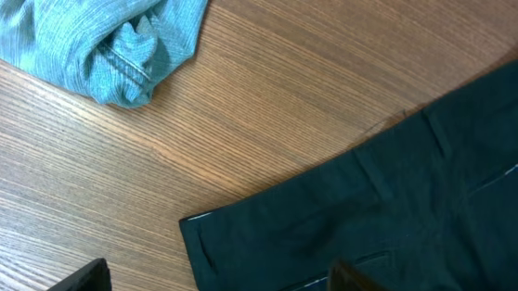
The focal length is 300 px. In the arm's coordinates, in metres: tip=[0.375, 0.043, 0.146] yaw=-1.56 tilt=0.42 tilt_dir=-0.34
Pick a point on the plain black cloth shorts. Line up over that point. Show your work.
Plain black cloth shorts: pixel (403, 208)
Going straight down, the gripper lands at: (191, 195)
Gap right in the image ≈ 0.197 m
Gap up in the image ≈ -0.016 m
Image right, in the arm's axes = (cos(yaw), sin(yaw)) = (cos(-1.56), sin(-1.56)) = (0.011, -1.000)
Image up, in the arm's axes = (-sin(yaw), cos(yaw)) = (1.000, 0.011)
Move = gap right × image right + gap up × image up = 0.197 × (0.011, -1.000) + (-0.016) × (1.000, 0.011) = (-0.014, -0.197) m
Goal = tip + move = (0.375, 0.043) + (-0.014, -0.197) = (0.361, -0.154) m
Distance to move = √((-0.014)² + (-0.197)²) = 0.197 m
Lined up before moving (within 0.02 m)? 0.197 ≥ 0.02, so no
